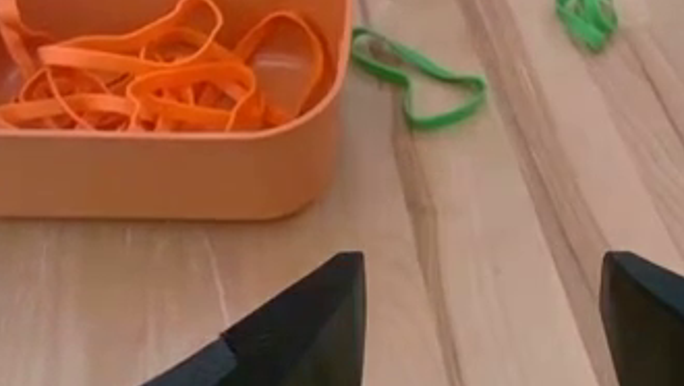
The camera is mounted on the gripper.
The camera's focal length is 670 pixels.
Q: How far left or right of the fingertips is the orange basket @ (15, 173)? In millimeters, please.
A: 137 millimeters left.
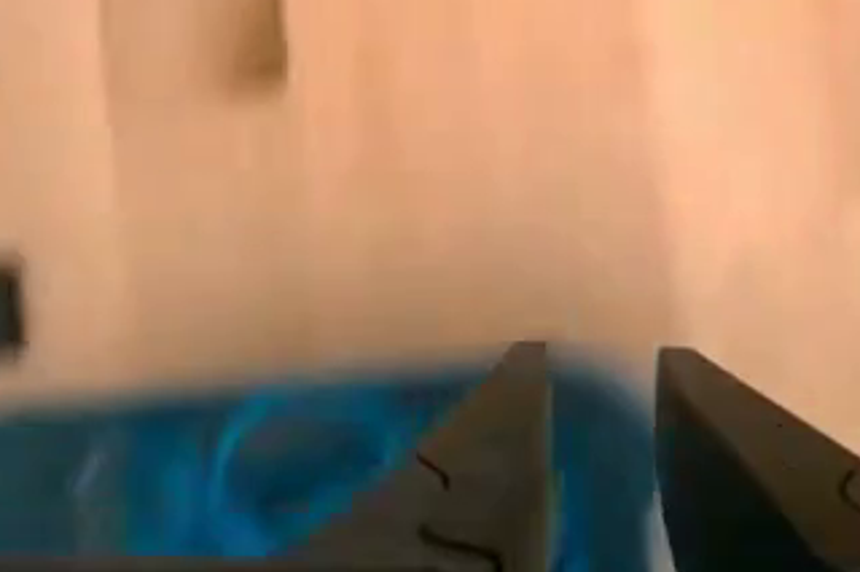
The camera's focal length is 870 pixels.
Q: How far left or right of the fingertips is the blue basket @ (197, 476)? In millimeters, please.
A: 90 millimeters left.
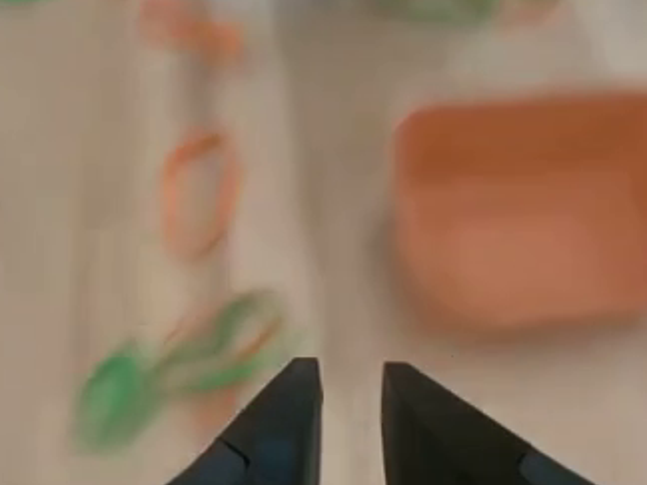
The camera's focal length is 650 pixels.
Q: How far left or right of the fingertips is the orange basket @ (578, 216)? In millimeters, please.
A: 140 millimeters right.
